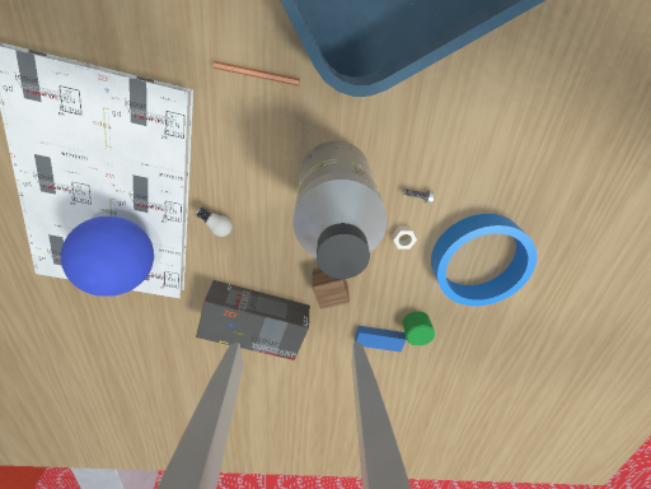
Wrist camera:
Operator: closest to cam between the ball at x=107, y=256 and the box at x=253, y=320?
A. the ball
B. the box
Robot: A
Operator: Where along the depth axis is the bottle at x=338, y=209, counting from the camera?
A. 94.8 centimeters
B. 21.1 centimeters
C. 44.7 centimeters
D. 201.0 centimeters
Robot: B
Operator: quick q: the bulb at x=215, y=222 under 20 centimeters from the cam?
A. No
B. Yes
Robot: A
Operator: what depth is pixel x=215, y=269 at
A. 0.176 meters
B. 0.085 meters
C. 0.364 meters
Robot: C
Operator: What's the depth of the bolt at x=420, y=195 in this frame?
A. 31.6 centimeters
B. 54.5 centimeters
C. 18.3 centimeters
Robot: A
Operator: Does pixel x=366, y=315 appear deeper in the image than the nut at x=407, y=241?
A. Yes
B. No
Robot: A
